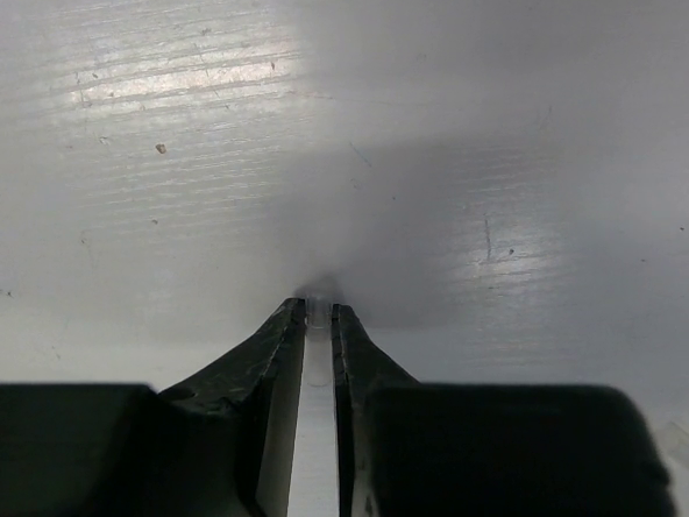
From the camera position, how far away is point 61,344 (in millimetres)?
155

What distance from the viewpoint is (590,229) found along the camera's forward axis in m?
0.14

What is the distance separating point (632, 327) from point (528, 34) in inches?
3.88

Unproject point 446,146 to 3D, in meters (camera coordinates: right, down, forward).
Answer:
(0.028, -0.031, 0.128)

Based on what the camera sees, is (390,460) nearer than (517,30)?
Yes

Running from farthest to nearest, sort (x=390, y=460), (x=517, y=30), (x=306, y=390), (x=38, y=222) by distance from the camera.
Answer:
(x=306, y=390)
(x=38, y=222)
(x=517, y=30)
(x=390, y=460)

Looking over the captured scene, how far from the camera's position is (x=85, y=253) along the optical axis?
0.14 m

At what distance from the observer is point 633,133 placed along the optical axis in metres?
0.13

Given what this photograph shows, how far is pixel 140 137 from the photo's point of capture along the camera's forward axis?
0.418ft

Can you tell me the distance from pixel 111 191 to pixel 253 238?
44 millimetres

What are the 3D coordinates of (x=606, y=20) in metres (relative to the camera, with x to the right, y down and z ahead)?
(0.066, -0.060, 0.116)

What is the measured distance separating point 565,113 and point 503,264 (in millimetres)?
46

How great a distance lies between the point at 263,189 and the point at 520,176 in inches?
2.91

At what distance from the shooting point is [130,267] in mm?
143

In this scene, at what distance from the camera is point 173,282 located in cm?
14.5

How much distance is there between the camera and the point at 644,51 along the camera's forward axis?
119 mm

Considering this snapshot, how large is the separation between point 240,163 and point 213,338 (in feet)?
0.20

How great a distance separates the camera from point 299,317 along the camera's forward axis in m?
0.14

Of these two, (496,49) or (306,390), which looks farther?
(306,390)

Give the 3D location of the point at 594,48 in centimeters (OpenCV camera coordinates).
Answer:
(6.4, -5.4, 11.8)

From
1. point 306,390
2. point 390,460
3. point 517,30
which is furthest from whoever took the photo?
point 306,390

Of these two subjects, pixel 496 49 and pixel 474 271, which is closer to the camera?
pixel 496 49

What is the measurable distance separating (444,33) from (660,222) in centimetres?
8.5
